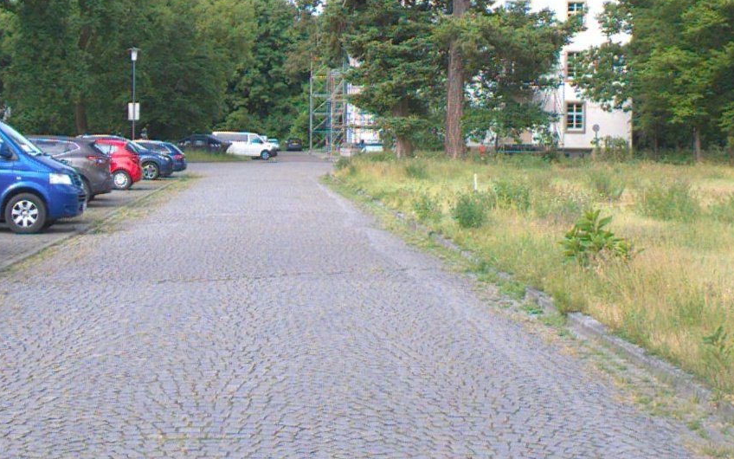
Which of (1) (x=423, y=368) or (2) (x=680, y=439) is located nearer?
(2) (x=680, y=439)

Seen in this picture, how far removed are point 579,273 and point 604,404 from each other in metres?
6.10

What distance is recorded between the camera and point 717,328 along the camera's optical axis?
10595mm

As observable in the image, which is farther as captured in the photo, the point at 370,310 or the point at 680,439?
the point at 370,310

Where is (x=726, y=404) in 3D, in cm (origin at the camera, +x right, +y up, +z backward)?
(214, -99, -852)

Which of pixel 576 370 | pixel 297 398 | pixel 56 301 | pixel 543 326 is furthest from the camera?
pixel 56 301

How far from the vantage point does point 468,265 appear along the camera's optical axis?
18390mm

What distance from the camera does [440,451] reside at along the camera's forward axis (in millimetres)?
7058

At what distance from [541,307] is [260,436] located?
682 cm

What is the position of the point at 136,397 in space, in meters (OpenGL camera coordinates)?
(-1.37, -0.95, -8.34)

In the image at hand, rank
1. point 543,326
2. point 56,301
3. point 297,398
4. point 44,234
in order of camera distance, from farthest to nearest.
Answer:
point 44,234 > point 56,301 > point 543,326 > point 297,398

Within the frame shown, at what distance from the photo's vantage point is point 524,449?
23.7 feet

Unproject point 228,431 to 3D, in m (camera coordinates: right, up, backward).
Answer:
(-0.73, -1.01, -7.36)

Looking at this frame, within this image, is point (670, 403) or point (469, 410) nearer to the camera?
point (469, 410)

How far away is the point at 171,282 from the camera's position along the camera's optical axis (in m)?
15.3

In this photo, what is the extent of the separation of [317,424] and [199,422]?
63 centimetres

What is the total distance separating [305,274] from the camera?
1622cm

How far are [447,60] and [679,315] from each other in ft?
178

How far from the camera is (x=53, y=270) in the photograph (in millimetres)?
16879

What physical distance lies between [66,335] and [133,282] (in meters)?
4.25

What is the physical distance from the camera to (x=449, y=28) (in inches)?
2333

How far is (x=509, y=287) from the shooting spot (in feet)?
50.1

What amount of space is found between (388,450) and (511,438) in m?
0.74
